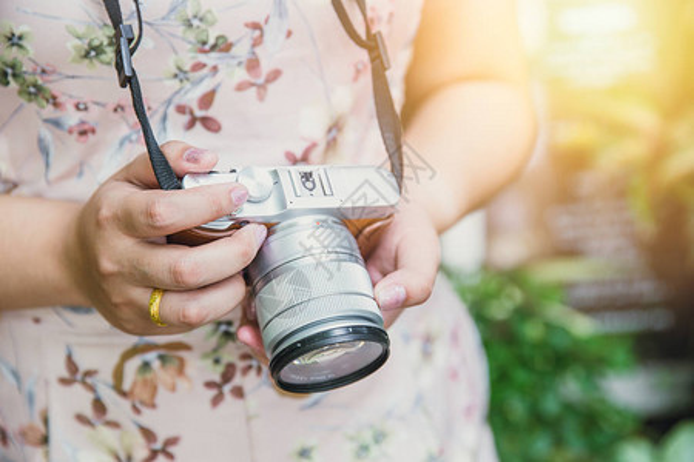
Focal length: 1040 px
Width across the digital camera, please.
[A] 4.4 inches [B] 2.4 inches [C] 8.1 inches [D] 1.3 inches
-> [A]
How far does the digital camera lie from the point of view of this shot?
[A] 20.4 inches [B] 57.0 inches [C] 34.1 inches
-> [A]
The digital camera at pixel (310, 268) to the lens glass element at pixel (330, 362), how far?
[A] 4.4 inches [B] 2.4 inches
-> [B]
Give me the range from the camera to the lens glass element.
[A] 11.8 inches [B] 3.5 inches [C] 6.4 inches [D] 21.7 inches
-> [D]
